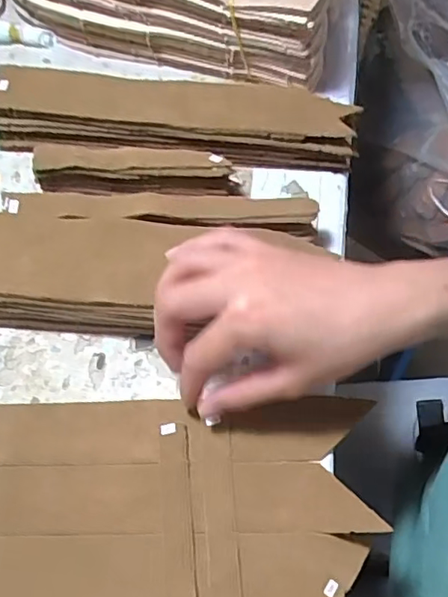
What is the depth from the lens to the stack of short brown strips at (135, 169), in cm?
37.3
